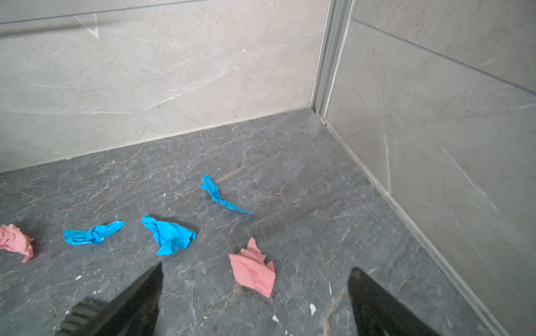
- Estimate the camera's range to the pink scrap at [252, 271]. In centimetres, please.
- 24.1 cm
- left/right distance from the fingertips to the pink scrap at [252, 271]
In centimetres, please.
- Left: 0.3 cm
